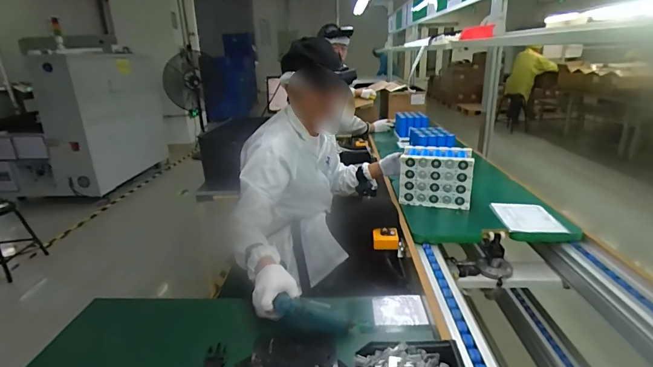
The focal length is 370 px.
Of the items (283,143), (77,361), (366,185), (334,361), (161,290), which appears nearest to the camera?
(334,361)

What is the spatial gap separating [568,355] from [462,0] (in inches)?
75.82

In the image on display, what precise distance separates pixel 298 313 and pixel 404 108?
2177 mm

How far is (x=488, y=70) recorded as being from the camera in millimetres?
1785

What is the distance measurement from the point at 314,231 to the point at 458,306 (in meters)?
0.501

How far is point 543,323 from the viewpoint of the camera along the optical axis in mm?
1259

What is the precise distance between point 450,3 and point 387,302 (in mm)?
2191

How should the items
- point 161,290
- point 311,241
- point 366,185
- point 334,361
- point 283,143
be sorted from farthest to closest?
point 161,290, point 366,185, point 311,241, point 283,143, point 334,361

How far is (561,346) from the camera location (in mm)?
1168

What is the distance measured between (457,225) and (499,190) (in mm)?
791

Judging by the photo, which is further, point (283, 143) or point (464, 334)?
point (283, 143)

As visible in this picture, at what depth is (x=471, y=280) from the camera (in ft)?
3.504

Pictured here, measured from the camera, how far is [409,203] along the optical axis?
4.217ft

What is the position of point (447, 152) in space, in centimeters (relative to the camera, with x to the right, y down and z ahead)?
(42.4, -10.9, 129.7)

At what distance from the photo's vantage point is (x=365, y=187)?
1.457 metres

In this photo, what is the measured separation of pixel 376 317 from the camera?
78.9cm

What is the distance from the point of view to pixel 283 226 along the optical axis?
1.148 meters

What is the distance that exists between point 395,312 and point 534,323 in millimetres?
723

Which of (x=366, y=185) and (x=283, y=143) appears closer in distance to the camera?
(x=283, y=143)

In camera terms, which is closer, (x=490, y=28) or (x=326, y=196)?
(x=326, y=196)

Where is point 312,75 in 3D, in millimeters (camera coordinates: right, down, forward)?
(-42, -321, 1097)

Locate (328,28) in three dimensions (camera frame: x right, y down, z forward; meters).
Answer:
(0.012, -0.880, 2.086)

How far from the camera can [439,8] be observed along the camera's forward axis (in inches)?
101.98
